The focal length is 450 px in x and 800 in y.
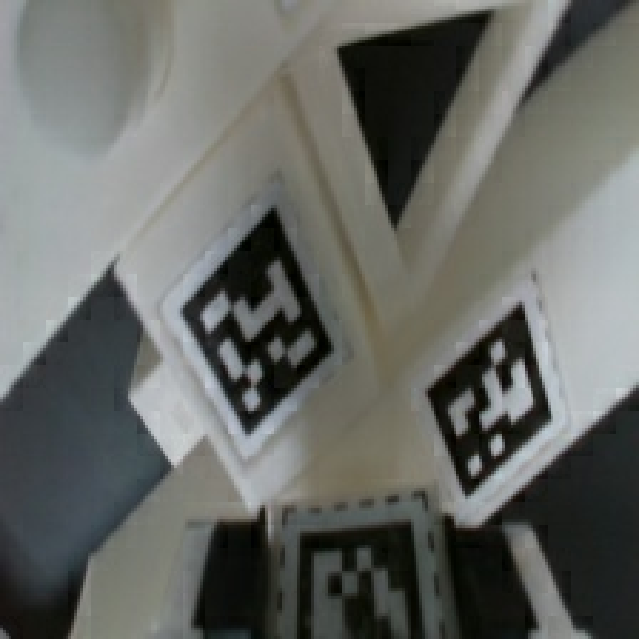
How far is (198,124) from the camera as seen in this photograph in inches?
2.74

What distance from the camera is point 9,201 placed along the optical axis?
0.229ft

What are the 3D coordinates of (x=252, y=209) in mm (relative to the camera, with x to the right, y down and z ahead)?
(-12, -10, 75)

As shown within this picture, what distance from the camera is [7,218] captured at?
0.07 metres

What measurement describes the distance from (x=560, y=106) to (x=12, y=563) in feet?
0.87

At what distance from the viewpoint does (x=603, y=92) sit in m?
0.09

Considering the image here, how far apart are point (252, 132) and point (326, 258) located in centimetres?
1.8

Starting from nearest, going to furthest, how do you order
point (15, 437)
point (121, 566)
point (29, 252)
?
point (29, 252) → point (121, 566) → point (15, 437)

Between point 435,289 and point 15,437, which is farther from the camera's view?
point 15,437

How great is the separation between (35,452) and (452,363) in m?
0.20

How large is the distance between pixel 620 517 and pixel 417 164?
174mm

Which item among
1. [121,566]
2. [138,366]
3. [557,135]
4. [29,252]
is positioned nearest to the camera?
[29,252]

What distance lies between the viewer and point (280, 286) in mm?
80

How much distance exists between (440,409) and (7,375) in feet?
0.26

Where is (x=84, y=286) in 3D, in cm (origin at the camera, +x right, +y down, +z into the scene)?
(-4.0, -0.3, 7.5)

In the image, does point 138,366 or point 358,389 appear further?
point 138,366

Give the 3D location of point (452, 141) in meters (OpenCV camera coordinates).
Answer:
(0.026, -0.020, 0.090)

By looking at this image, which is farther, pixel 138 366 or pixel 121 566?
pixel 138 366

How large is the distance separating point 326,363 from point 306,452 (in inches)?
0.49

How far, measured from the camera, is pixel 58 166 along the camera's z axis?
0.227 feet

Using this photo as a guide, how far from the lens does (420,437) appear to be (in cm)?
9.3

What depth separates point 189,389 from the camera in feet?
0.28

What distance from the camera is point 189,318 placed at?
8.0cm
